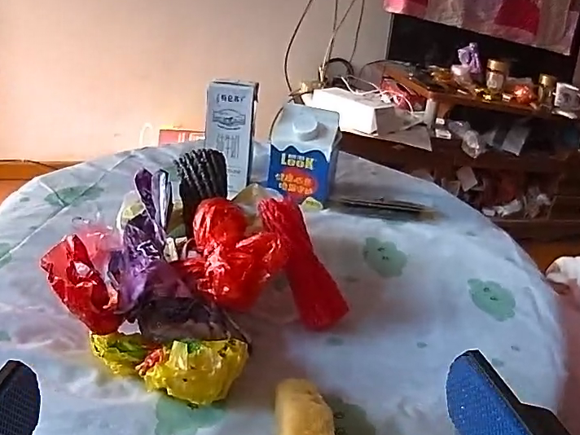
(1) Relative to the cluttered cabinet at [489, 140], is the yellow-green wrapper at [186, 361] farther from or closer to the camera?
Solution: Closer
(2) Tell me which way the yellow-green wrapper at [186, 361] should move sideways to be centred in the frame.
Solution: Right
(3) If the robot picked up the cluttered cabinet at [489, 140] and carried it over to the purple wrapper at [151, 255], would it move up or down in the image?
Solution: Down
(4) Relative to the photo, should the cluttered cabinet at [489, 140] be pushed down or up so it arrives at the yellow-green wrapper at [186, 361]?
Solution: Down
